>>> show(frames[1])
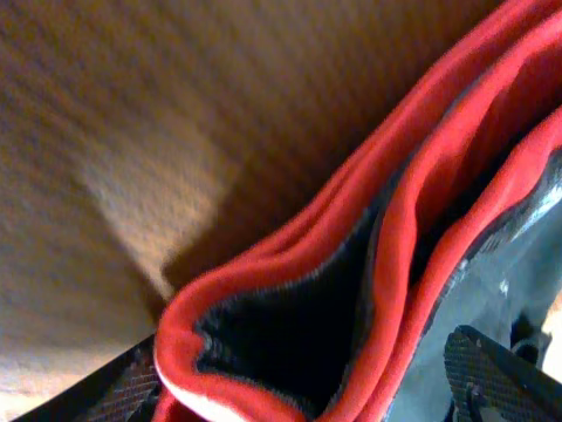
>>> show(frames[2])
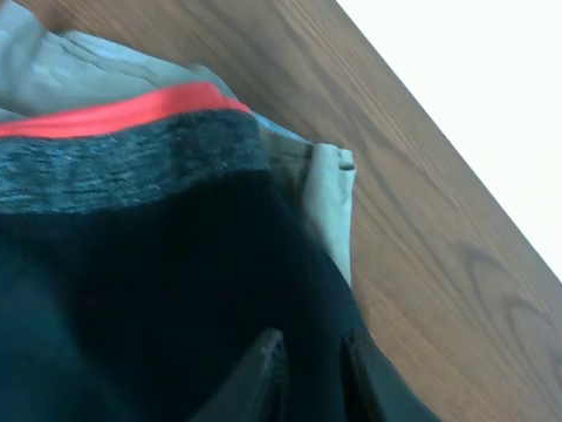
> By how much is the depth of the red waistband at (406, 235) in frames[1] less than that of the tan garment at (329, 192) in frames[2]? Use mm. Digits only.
190
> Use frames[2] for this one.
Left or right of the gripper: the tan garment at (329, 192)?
right
